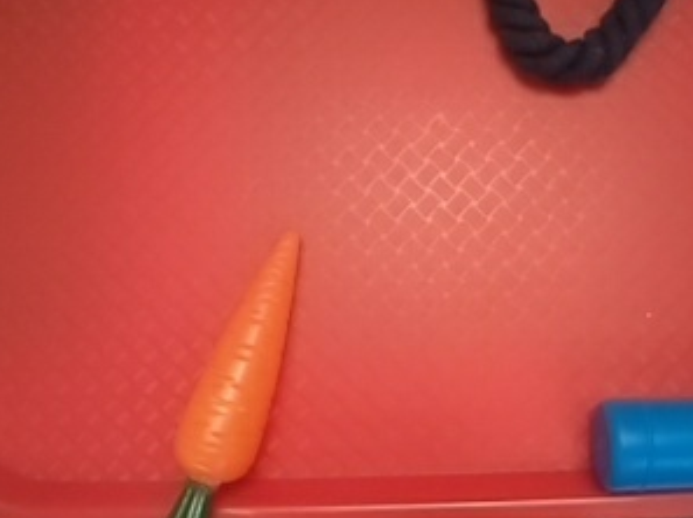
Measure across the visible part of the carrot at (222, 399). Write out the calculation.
Actual size ~ 2.8 cm
Opposite edges: (194, 388), (268, 417)
Size in the image = sqrt((268 - 194)**2 + (417 - 388)**2) = 79 px
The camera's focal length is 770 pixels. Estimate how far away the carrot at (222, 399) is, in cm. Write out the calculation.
Distance from the camera = focal length * actual size / size in the image = 770 * 2.8 / 79 = 27.3 cm
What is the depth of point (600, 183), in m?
0.292
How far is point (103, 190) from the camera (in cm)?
29.0
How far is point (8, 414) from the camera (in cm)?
28.3
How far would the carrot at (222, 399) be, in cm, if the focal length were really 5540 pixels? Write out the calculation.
Distance from the camera = focal length * actual size / size in the image = 5540 * 2.8 / 79 = 196.4 cm
